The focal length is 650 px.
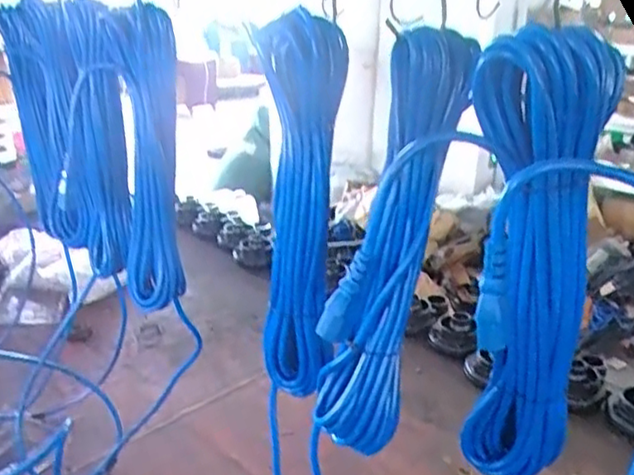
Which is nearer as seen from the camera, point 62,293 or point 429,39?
point 429,39

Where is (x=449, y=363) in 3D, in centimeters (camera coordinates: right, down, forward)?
(27.1, 25.9, 132.5)

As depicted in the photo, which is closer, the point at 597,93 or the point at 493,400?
the point at 597,93

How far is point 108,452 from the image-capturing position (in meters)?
1.018

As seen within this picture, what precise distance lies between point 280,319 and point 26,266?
3.780 feet

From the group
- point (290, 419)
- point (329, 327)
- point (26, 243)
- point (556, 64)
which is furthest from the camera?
point (26, 243)

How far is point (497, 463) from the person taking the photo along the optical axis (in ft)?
1.692

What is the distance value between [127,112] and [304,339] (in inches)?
13.28

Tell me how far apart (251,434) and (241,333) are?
436 mm

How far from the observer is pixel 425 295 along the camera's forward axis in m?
1.509

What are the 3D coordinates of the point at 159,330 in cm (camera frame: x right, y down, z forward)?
(-34.0, 20.1, 140.1)

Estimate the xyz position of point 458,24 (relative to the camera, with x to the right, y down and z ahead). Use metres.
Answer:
(0.178, -0.267, 0.805)

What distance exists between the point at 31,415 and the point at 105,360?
17.2 cm

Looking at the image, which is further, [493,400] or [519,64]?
[493,400]

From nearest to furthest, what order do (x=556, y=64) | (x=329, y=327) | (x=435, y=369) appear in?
(x=556, y=64) → (x=329, y=327) → (x=435, y=369)

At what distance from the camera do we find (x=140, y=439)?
3.553 feet

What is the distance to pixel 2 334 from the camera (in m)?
1.390

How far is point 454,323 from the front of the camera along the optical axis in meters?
1.391

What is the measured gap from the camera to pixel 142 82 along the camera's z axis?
2.558ft

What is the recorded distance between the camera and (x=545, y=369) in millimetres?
470

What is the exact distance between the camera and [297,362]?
0.626 meters

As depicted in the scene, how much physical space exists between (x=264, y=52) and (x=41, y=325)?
3.457ft

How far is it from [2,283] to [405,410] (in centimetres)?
105.5
